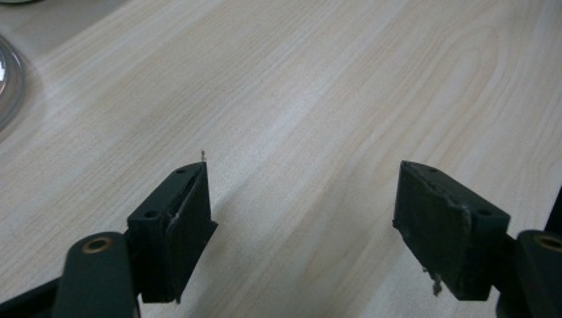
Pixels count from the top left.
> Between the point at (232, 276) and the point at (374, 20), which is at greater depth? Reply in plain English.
The point at (374, 20), by depth.
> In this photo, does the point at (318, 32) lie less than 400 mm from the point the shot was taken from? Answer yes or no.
yes
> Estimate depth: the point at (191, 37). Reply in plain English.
150 mm.
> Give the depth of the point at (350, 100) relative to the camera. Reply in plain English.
I'd say 140 mm.
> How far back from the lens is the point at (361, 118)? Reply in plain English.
136 mm.
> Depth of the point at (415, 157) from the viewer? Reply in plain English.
Roughly 129 mm from the viewpoint.
